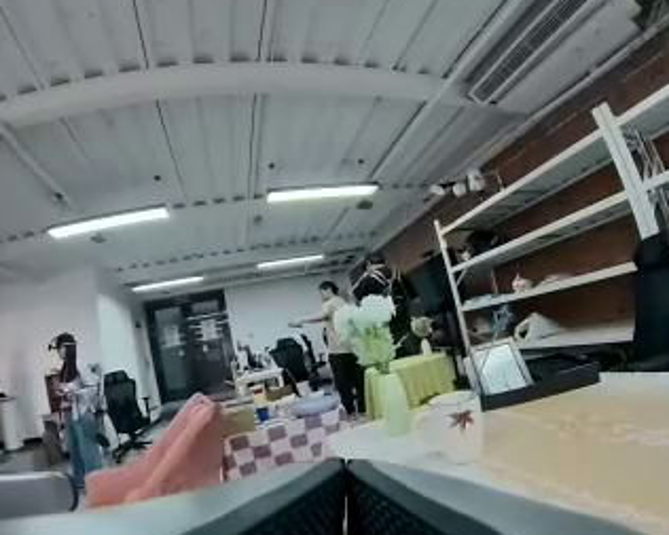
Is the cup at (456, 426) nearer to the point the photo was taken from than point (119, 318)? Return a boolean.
True
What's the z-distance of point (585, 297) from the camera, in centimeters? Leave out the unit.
228.9
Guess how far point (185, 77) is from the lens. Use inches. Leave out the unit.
72.2
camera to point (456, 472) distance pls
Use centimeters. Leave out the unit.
35.6
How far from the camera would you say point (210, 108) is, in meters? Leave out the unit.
2.334
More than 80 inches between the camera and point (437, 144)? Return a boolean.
True
